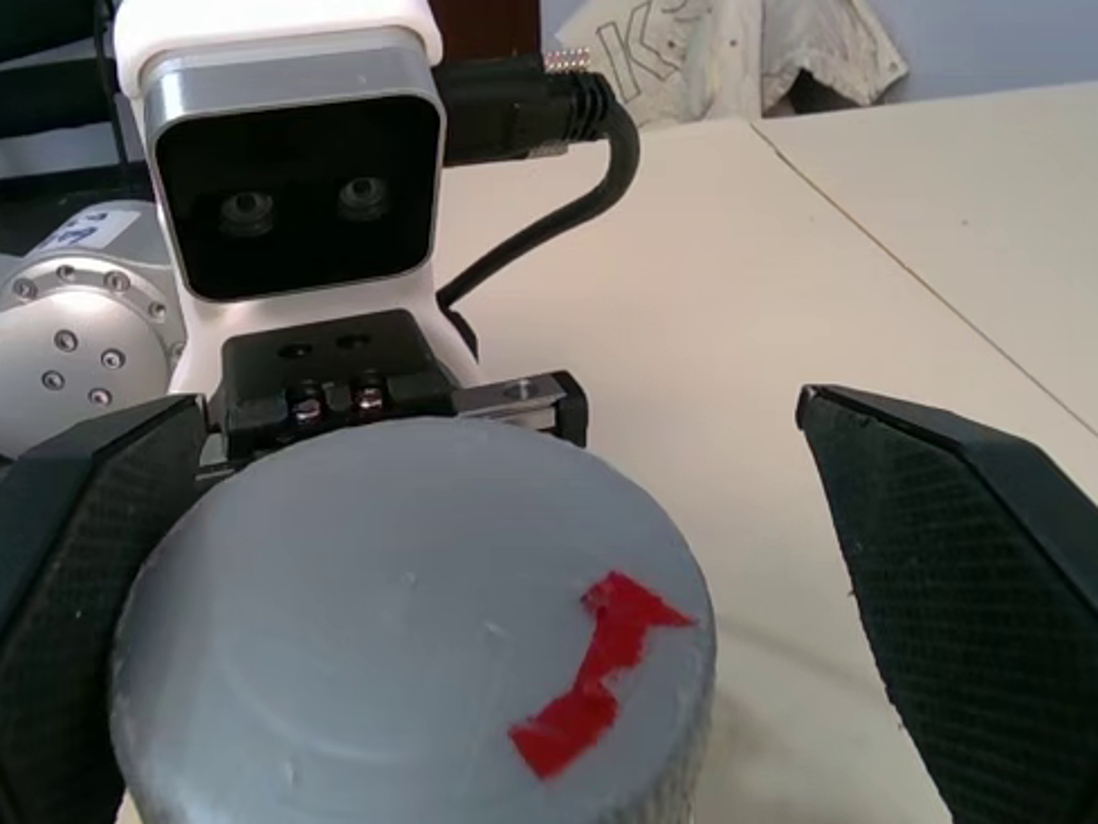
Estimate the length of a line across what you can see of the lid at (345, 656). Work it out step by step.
Real span ≈ 4.7 cm
Edges: (115, 656), (715, 656)
Apparent span = 715 - 115 = 600 px
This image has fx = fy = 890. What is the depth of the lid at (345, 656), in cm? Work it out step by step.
Distance from the camera = focal length · real span / apparent span = 890 · 4.7 / 600 = 7.0 cm
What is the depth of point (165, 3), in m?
0.122
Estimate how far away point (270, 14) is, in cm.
12.4
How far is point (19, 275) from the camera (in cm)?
21.9
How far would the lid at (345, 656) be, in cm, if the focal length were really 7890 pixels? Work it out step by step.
Distance from the camera = focal length · real span / apparent span = 7890 · 4.7 / 600 = 61.8 cm
